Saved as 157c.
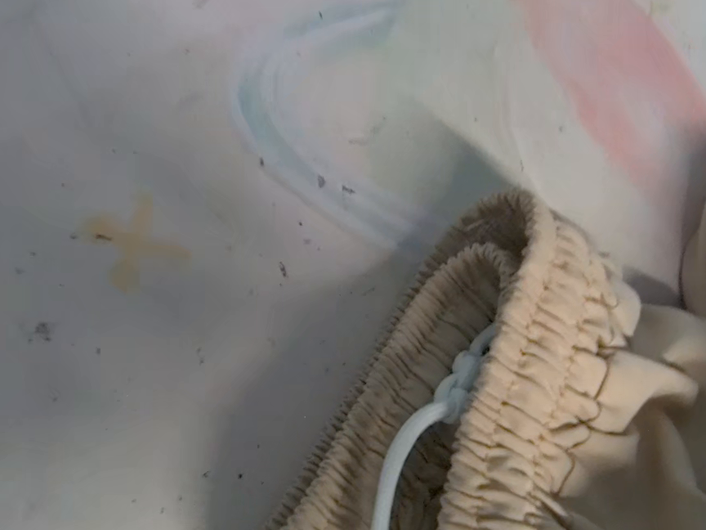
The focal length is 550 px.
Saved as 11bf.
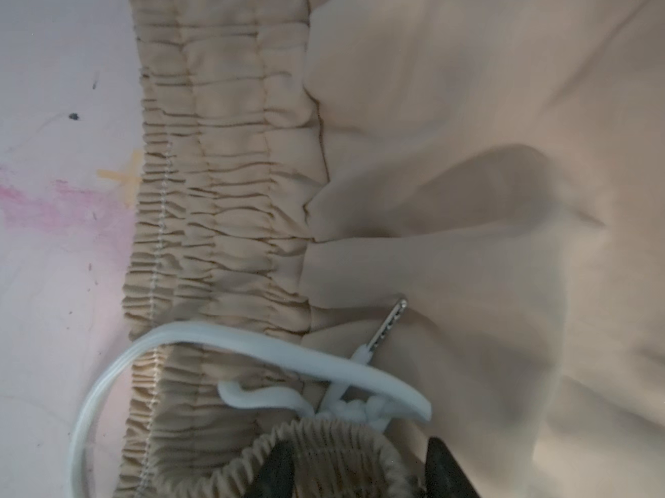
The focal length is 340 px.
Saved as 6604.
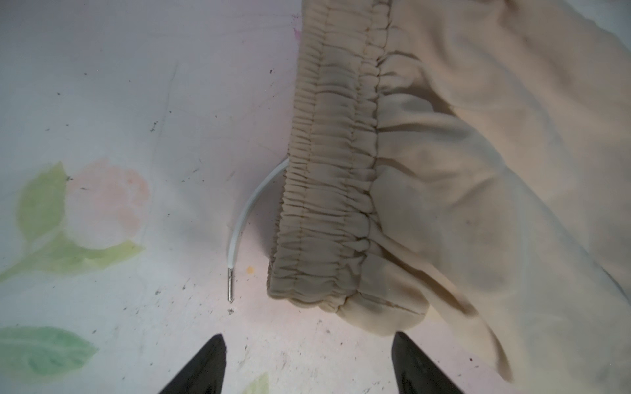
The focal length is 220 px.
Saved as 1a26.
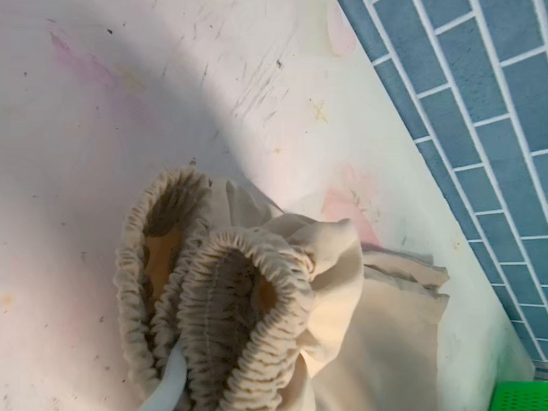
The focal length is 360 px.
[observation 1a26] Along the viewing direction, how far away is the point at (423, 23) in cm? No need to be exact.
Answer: 44 cm
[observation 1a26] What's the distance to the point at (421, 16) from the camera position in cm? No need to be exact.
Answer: 44 cm
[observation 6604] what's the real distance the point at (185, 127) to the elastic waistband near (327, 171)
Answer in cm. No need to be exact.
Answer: 9 cm
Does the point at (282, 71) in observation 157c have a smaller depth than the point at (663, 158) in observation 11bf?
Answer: nope
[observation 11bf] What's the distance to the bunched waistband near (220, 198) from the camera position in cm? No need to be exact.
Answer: 11 cm
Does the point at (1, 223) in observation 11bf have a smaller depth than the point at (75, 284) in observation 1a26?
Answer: yep
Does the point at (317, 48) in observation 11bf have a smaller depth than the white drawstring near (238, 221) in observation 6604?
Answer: yep
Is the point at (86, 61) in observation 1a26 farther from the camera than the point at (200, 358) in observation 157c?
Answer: yep
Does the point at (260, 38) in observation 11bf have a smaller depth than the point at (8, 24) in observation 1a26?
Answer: yep
